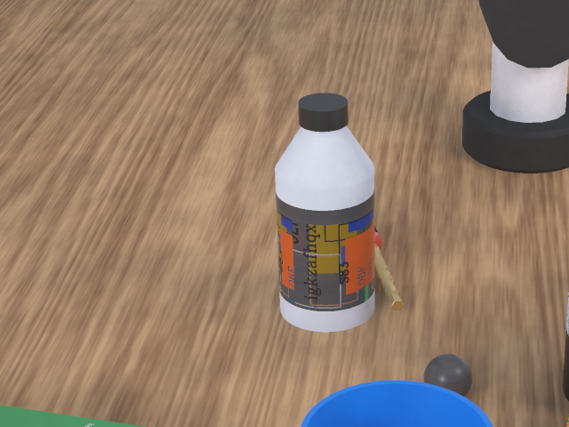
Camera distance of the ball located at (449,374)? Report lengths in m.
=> roughly 0.774m
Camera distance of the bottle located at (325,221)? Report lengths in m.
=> roughly 0.828m
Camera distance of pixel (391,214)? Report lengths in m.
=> roughly 1.006m
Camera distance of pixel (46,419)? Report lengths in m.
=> roughly 0.736m
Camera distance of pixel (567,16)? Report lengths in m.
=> roughly 1.010m
